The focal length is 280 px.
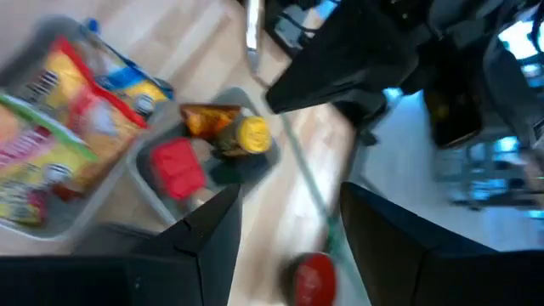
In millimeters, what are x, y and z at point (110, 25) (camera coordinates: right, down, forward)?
(-219, -172, 375)

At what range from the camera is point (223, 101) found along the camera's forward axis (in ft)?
1.561

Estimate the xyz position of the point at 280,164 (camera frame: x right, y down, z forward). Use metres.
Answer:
(0.021, 0.024, 0.540)

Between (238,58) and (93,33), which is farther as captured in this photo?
(238,58)

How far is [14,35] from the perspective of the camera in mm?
308

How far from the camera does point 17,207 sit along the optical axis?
242 mm

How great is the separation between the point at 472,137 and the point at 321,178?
1.498ft

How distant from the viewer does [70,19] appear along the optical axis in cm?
27.4

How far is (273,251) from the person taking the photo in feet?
1.634

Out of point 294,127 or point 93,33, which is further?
point 294,127

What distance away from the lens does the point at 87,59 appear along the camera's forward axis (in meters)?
0.270

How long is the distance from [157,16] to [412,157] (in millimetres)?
2948

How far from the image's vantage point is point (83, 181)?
28.8 centimetres

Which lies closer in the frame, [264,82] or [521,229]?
[264,82]

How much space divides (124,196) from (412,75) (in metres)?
0.349

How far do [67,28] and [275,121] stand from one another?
354 millimetres

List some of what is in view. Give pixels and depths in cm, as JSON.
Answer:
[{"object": "yellow-lidded jar", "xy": [246, 135], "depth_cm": 33.9}, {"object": "small grey bin", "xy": [146, 184], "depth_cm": 30.5}, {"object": "brown packet", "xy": [204, 118], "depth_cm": 36.6}, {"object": "red block", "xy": [177, 166], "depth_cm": 32.0}]

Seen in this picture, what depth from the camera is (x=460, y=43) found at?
0.519ft
